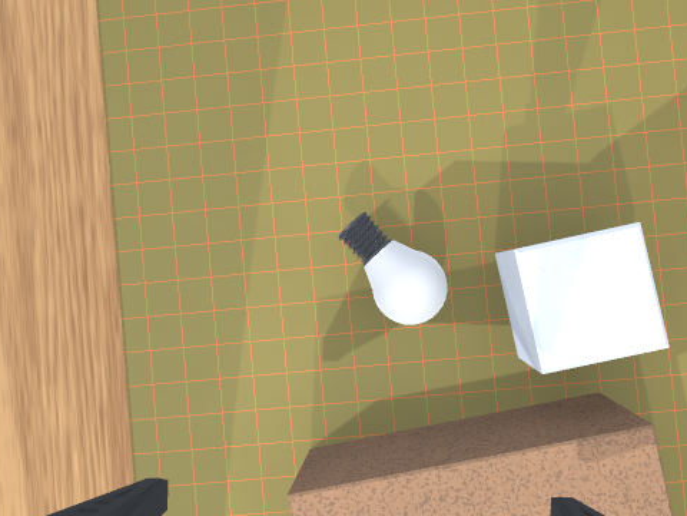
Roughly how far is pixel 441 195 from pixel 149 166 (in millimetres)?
112

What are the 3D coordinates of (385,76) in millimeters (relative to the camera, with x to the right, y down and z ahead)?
(16, -68, 221)

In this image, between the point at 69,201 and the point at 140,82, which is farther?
the point at 69,201

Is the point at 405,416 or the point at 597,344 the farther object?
the point at 405,416

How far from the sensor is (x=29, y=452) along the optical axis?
34.03 inches

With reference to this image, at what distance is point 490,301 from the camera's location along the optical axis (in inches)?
8.49

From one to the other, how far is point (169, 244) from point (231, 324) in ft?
0.126

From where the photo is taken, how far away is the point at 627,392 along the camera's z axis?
0.689 ft

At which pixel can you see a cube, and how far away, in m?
[583,300], 0.175 m

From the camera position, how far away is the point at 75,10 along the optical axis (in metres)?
0.875

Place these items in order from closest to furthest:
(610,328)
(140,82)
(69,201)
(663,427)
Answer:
(610,328) → (663,427) → (140,82) → (69,201)

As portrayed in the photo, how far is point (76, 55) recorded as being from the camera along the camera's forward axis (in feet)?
2.865

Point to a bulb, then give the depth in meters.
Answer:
[397,274], 0.195 meters

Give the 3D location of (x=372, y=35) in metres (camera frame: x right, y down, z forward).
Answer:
(0.011, -0.084, 0.222)

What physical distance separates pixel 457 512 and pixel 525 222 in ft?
0.341

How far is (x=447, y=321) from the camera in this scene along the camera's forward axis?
217 millimetres

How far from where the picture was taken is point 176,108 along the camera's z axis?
22.9 centimetres

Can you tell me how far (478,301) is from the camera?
8.50 inches
